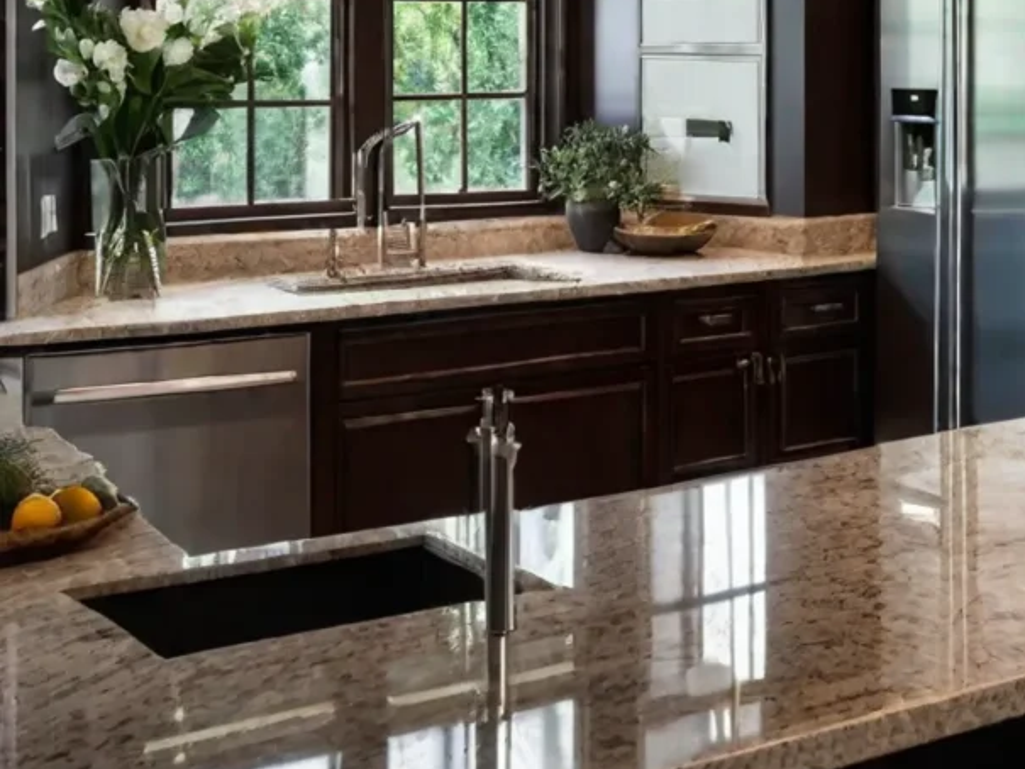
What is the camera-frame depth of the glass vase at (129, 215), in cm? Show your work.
Edges: (129, 156), (131, 298)
True size across the view ≈ 35.1 cm
Size in pixels = √((131 - 129)² + (298 - 156)²) = 142 px
Focal length ≈ 1730 px
Distance from the camera = focal length · true size / size in pixels = 1730 · 35.1 / 142 = 427.6 cm
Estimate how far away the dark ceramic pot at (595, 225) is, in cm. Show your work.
Edges: (592, 199), (592, 253)
True size across the view ≈ 16.5 cm
Size in pixels = 253 - 199 = 54 px
Distance from the camera = focal length · true size / size in pixels = 1730 · 16.5 / 54 = 528.6 cm
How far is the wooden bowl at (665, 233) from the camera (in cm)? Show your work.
Edges: (614, 232), (716, 232)
True size across the view ≈ 29.8 cm
Size in pixels = 716 - 614 = 102 px
Distance from the camera = focal length · true size / size in pixels = 1730 · 29.8 / 102 = 505.4 cm
